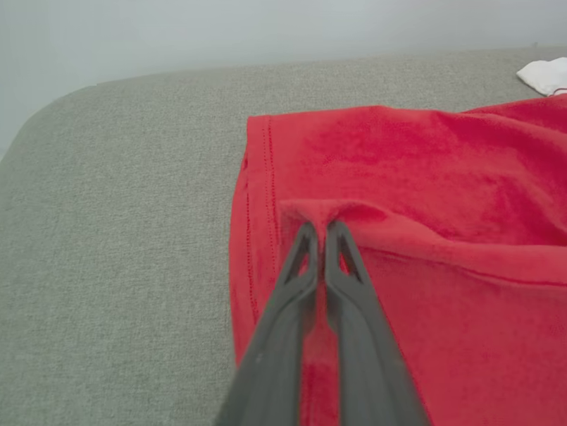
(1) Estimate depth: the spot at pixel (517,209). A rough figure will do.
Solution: The depth is 19 centimetres.
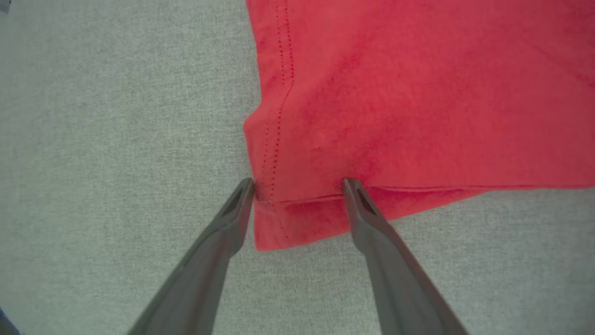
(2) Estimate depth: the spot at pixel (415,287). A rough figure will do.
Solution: The depth is 6 centimetres.
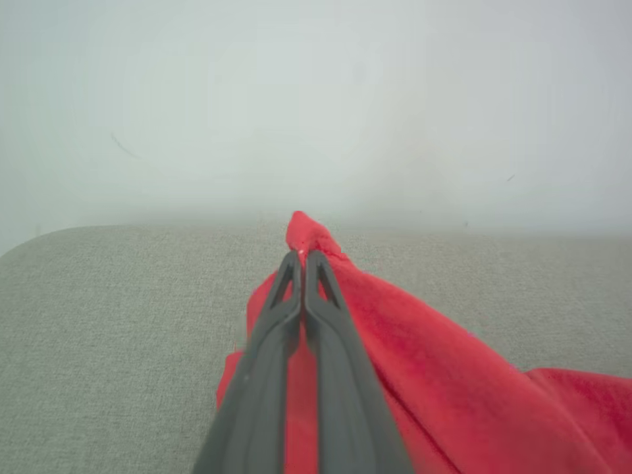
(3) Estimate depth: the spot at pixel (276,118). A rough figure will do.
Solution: The depth is 40 centimetres.
